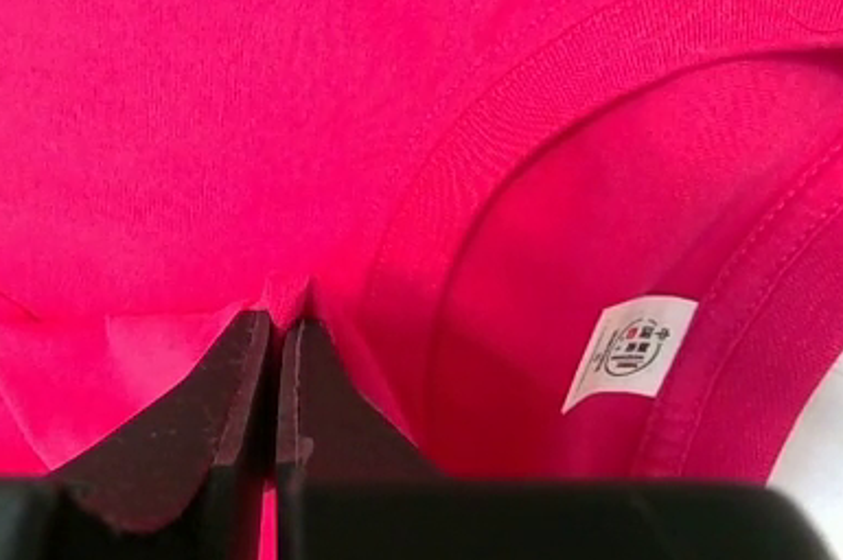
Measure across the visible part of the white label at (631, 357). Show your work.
Real size ≈ 2.0 cm
Endpoints: (589, 338), (667, 374)
Size in the image = sqrt((667 - 589)^2 + (374 - 338)^2) = 86 px
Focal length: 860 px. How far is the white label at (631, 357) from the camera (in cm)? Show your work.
Depth = focal length * real size / size in the image = 860 * 2.0 / 86 = 20.0 cm
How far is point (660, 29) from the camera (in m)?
0.176
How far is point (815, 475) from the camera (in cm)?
18.6
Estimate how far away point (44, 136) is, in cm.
25.2
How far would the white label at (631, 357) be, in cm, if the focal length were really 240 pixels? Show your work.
Depth = focal length * real size / size in the image = 240 * 2.0 / 86 = 5.6 cm
